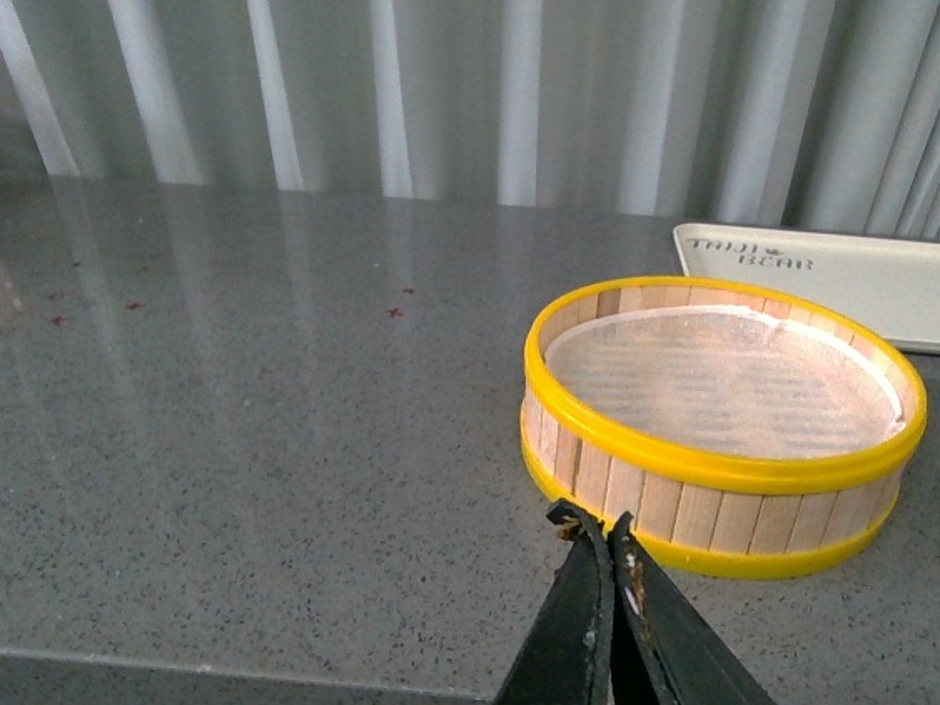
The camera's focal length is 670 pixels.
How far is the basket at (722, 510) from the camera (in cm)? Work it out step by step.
Real size ≈ 18.6 cm
Edges: (525, 395), (907, 459)
Size in pixels = √((907 - 525)² + (459 - 395)²) = 387 px
Distance = focal length × real size / size in pixels = 670 × 18.6 / 387 = 32.2 cm
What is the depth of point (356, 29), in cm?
73.3
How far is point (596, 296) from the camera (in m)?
0.44
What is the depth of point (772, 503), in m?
0.29
